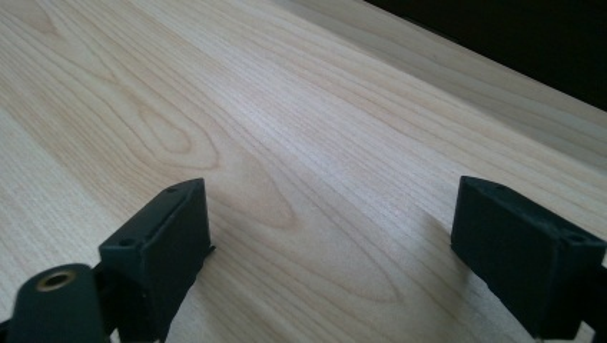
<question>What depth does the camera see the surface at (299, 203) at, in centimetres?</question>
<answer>10.9 centimetres</answer>
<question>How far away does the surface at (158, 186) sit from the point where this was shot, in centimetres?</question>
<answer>11.3 centimetres</answer>
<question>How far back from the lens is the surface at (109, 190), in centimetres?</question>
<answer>11.2 centimetres</answer>
